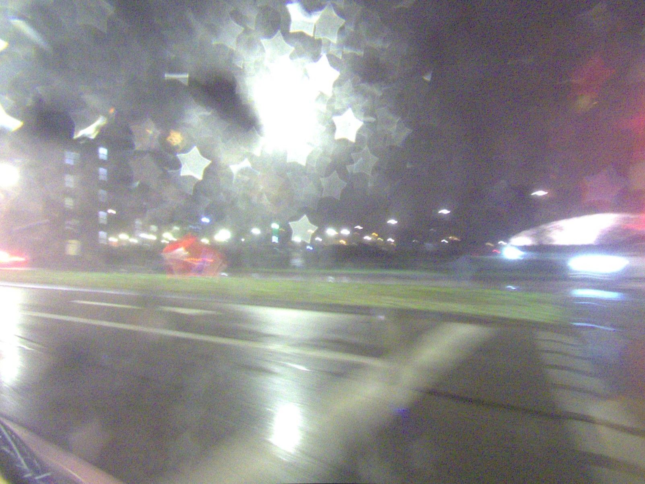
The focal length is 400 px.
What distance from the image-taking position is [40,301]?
1206 cm

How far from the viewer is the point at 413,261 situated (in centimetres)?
3140

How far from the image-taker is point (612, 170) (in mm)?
65163

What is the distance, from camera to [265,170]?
3129 centimetres

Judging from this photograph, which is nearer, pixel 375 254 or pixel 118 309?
pixel 118 309

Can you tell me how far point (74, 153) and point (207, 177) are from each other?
203ft

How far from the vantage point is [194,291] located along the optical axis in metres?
12.1

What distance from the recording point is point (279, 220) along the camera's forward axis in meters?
29.8

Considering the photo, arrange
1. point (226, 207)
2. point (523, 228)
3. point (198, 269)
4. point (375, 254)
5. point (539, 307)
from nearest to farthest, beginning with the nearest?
1. point (539, 307)
2. point (198, 269)
3. point (226, 207)
4. point (375, 254)
5. point (523, 228)

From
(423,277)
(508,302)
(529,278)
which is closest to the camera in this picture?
(508,302)

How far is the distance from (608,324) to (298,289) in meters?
7.90

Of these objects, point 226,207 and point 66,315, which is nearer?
point 66,315

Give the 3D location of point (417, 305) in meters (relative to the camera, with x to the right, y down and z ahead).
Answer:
(2.01, 1.30, 8.44)

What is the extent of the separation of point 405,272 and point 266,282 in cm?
1407

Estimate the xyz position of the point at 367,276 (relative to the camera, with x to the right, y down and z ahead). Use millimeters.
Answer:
(2681, 1958, 23900)

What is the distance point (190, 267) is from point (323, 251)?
42659 mm

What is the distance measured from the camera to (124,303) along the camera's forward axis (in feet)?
36.6

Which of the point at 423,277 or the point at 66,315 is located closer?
the point at 66,315

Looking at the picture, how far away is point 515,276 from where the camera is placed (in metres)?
21.1

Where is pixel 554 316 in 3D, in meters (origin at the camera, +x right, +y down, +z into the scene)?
(4.23, 1.32, 7.28)

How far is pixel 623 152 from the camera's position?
199 ft

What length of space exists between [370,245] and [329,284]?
187ft

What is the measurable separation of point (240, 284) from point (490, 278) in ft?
43.4
